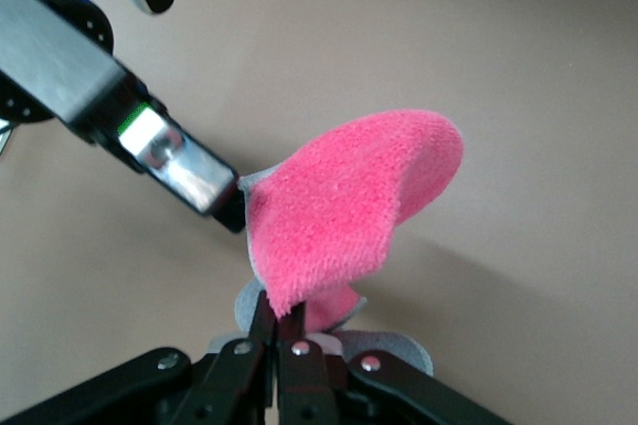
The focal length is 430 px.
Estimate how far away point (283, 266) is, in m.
0.147
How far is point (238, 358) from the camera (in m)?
0.113
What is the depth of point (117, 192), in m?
0.651
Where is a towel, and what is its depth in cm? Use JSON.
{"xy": [349, 200], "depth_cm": 15.5}
